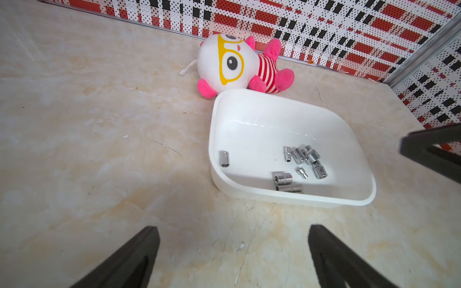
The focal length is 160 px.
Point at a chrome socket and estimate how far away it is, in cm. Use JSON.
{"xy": [282, 178], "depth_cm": 27.1}
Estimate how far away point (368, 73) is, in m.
0.630
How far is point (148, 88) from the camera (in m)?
0.308
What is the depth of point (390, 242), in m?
0.265
